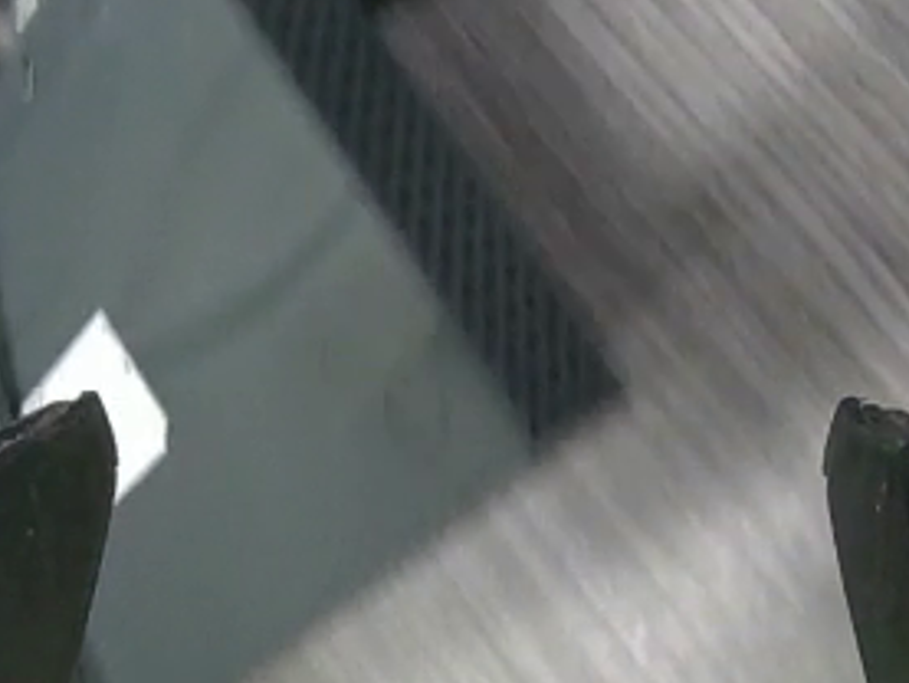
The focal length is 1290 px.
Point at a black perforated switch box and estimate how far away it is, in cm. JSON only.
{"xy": [244, 234], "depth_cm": 18.1}
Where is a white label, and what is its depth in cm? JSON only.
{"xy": [100, 366], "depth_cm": 20.4}
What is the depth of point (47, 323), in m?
0.21
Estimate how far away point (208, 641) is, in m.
0.20
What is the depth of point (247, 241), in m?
0.18
